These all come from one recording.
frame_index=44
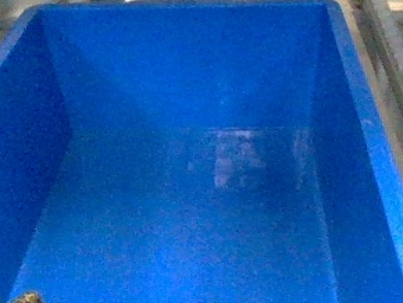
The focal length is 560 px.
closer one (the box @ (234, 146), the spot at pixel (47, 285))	the spot at pixel (47, 285)
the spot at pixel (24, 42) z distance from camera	24.7 inches
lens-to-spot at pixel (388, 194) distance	15.6 inches
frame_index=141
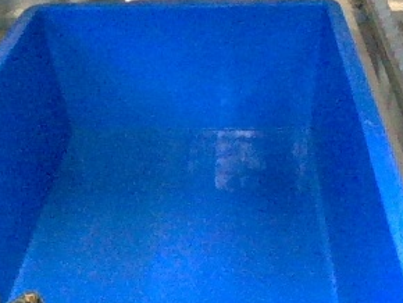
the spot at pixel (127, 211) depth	24.8 inches
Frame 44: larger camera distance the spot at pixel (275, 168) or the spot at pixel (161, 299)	the spot at pixel (275, 168)
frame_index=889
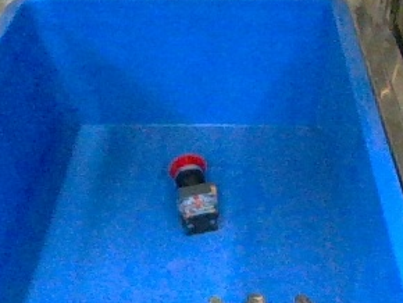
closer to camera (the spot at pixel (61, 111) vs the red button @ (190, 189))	the red button @ (190, 189)
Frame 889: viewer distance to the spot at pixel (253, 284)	19.7 inches
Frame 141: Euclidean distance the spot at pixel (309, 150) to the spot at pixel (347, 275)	10.0 inches
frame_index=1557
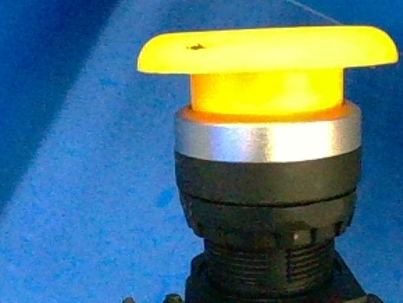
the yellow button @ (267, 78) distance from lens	2.9 inches
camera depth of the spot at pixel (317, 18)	19.1 inches
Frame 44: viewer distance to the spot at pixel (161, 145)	28.9 inches
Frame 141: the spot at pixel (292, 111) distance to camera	29.0 inches
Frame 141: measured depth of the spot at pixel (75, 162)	28.1 inches
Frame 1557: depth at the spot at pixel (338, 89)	3.1 inches
